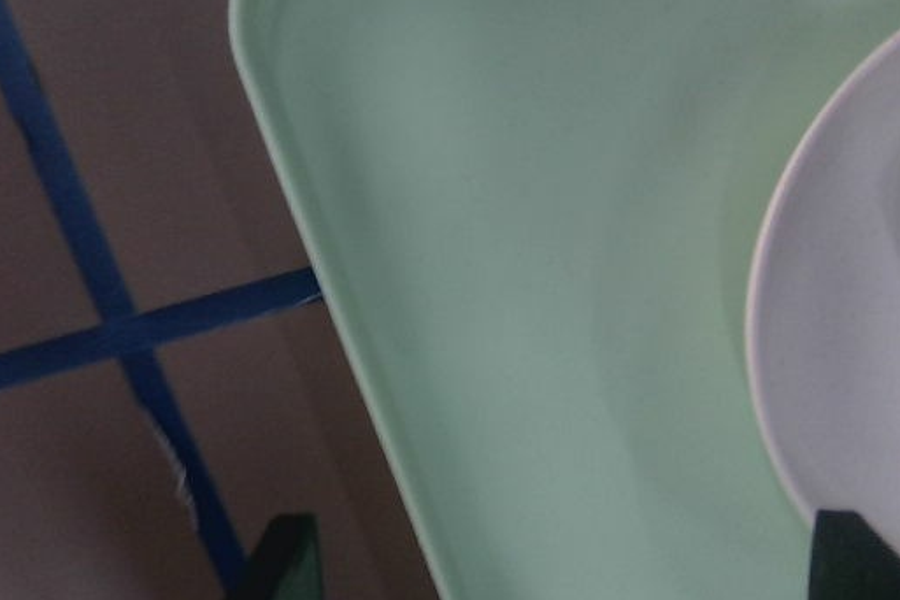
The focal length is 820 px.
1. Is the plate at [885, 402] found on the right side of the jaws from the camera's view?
yes
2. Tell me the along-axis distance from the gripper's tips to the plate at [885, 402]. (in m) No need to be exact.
Approx. 0.10 m.
